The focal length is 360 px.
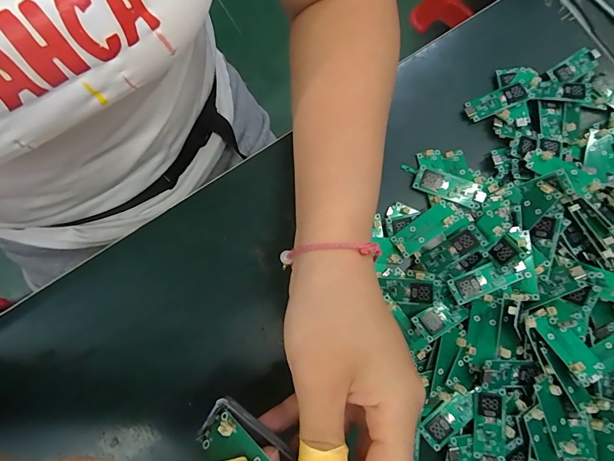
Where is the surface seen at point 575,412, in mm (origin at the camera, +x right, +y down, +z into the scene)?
(176, 120, 236)

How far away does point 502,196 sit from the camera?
10.40 inches

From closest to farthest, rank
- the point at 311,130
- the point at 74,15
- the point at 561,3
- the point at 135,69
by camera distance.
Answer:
the point at 74,15
the point at 135,69
the point at 311,130
the point at 561,3

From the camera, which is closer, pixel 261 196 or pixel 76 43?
pixel 76 43

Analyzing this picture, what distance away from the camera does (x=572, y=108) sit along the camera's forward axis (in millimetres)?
287

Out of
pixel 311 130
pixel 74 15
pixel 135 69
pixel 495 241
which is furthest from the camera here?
pixel 495 241

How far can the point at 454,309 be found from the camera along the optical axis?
25.1cm

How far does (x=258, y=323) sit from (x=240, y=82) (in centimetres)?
31.1

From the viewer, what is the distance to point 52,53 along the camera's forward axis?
0.456ft

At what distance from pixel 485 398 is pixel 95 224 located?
355mm

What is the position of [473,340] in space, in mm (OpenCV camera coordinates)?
(112, 74, 243)

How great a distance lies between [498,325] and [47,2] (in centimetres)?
28.7

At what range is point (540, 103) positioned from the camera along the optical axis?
29.0 cm

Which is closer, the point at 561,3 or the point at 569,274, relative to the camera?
the point at 569,274

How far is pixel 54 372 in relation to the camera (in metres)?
0.24

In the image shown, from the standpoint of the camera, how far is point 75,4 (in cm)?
13.4

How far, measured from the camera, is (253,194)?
0.26m

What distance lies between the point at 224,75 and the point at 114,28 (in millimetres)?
265

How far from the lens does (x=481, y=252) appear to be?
251 mm

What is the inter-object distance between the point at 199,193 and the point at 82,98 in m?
0.11

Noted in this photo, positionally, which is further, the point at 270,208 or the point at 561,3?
the point at 561,3

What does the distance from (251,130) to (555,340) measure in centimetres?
35.7

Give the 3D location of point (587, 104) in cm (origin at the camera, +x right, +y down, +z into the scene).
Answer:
(22.5, -10.1, 28.8)
